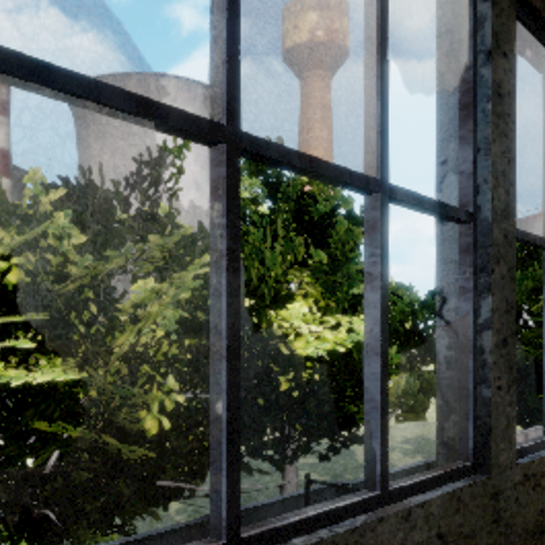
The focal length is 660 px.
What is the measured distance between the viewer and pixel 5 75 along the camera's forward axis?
5.02 feet

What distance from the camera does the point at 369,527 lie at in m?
2.44

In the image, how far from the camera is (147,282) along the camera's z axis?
921cm

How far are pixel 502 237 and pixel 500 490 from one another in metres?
1.33

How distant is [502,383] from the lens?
3.53 meters

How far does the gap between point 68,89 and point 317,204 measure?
632 inches

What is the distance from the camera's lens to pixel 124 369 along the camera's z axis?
27.3 ft

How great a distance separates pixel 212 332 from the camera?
80.4 inches

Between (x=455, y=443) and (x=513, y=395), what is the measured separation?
1.42 feet

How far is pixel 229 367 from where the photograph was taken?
200cm

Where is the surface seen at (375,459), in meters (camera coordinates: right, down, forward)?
(0.42, 0.78, 2.68)

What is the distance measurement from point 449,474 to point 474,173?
5.01 ft

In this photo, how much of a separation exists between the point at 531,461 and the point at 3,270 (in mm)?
6175

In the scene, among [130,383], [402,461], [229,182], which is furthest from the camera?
[402,461]

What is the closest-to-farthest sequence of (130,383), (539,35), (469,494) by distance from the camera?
(469,494)
(539,35)
(130,383)

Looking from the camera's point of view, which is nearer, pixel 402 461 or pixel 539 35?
pixel 539 35

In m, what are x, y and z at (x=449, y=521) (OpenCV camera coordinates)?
(0.80, 1.15, 2.96)

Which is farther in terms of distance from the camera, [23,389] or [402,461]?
[402,461]

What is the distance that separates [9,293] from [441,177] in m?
5.99

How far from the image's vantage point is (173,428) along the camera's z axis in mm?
8335

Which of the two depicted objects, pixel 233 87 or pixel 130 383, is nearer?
pixel 233 87

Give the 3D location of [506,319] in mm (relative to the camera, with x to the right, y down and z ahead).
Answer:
(1244, 273, 3613)

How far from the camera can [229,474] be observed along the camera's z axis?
6.45ft
